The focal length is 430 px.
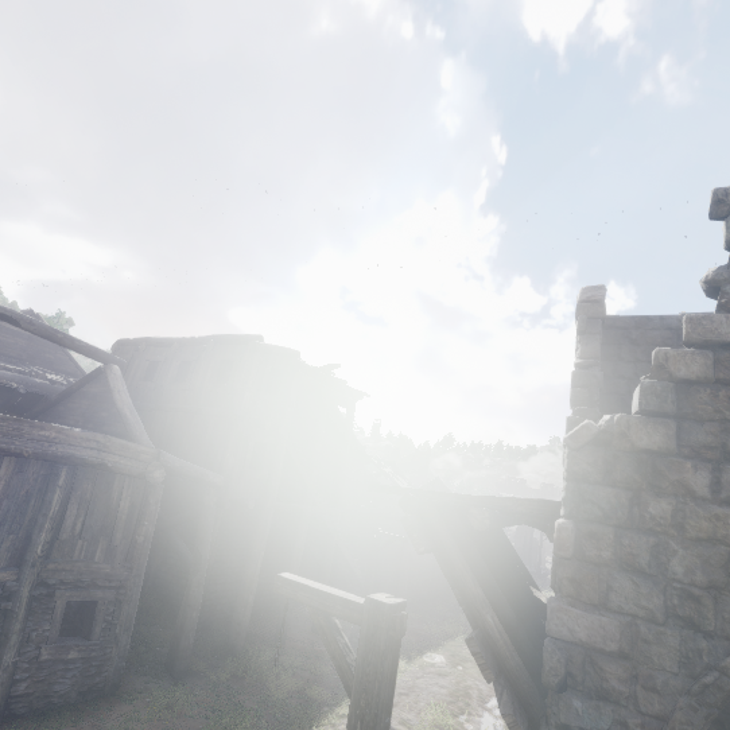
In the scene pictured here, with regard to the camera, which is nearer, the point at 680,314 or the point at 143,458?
the point at 680,314

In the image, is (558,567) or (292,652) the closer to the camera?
(558,567)

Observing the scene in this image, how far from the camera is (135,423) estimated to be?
12.8 m

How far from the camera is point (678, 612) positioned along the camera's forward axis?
4027mm

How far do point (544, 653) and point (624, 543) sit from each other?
1.44 meters

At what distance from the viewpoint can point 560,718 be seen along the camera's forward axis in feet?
13.6

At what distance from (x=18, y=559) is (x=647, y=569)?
1168 cm

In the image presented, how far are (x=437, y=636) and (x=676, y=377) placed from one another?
21137 mm

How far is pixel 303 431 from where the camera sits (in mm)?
21120

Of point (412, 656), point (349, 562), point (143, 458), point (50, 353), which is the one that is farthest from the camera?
point (50, 353)

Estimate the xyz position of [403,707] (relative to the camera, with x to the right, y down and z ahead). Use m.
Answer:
(1.18, 10.44, 12.76)

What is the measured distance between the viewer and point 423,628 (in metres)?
21.5

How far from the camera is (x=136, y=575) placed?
37.0 feet

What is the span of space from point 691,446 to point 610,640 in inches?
85.3

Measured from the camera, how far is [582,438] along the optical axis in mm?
4837

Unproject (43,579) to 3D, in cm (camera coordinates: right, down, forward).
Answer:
(-710, 479, 976)

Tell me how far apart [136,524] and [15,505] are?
9.01 ft

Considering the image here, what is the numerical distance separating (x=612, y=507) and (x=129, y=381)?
1925 centimetres

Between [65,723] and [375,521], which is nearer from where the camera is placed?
[65,723]

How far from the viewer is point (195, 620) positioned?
1265cm

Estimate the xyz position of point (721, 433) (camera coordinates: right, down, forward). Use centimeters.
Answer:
(373, 72, 433)

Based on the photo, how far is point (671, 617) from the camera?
159 inches

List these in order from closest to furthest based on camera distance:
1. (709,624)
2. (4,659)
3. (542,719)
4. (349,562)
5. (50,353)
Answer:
(709,624), (542,719), (4,659), (349,562), (50,353)
